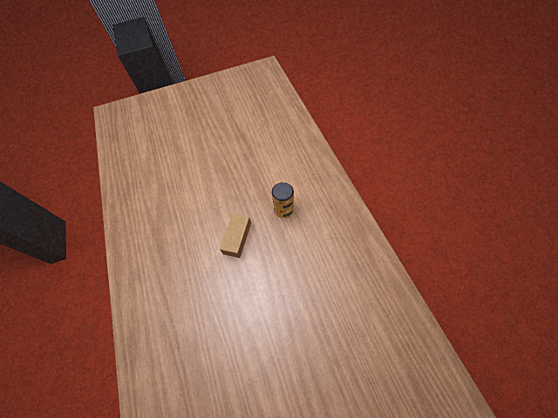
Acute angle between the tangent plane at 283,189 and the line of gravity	90°
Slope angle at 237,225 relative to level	0°
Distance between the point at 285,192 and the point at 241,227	17.7 centimeters
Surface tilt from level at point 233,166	0°
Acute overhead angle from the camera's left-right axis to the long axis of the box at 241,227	76°
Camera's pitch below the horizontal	62°
